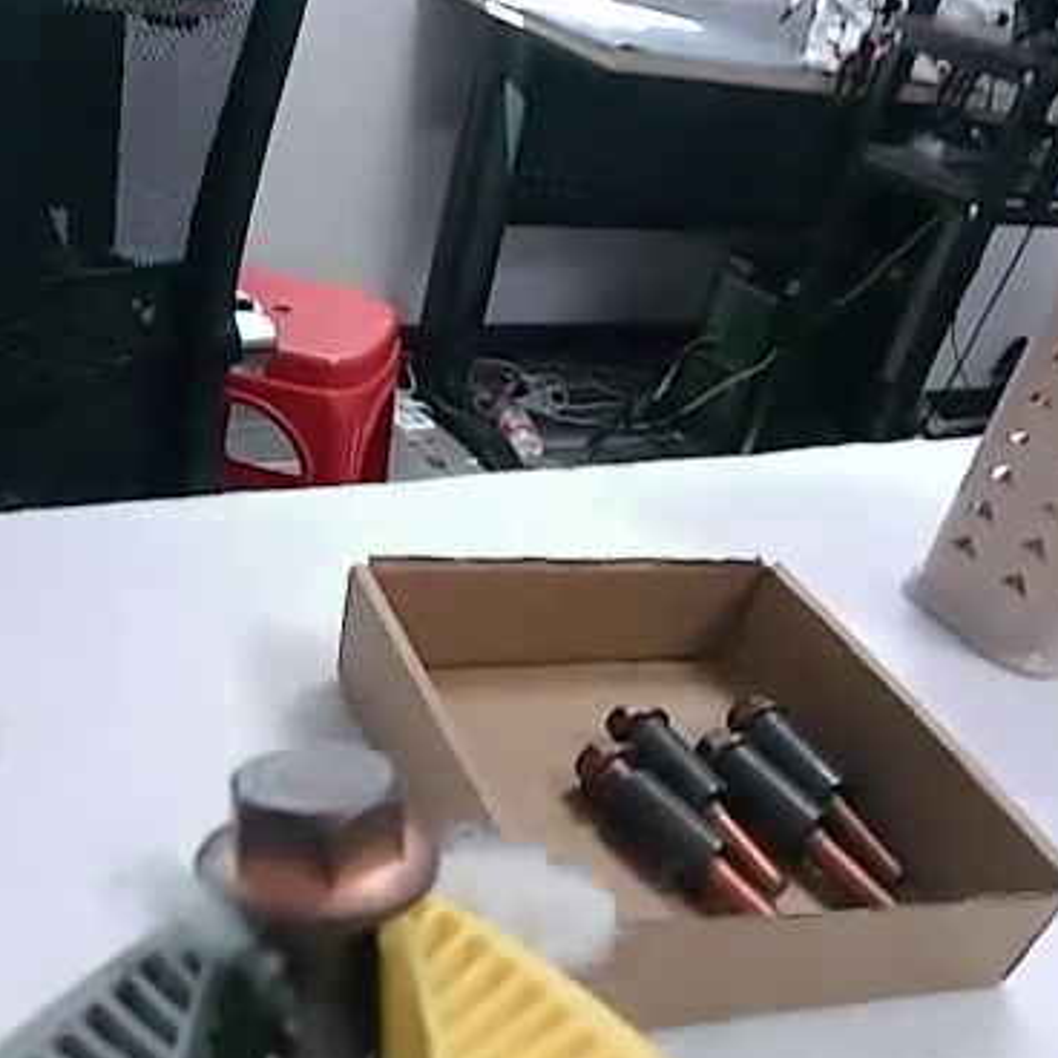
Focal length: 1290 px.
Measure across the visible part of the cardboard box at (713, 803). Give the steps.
Actual span ≈ 17.5 cm
Edges: (475, 561), (900, 993)
Span in the image = √((900 − 475)² + (993 − 561)²) = 606 px
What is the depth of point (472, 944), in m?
0.116
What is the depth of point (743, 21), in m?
2.158
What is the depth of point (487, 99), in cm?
202.4
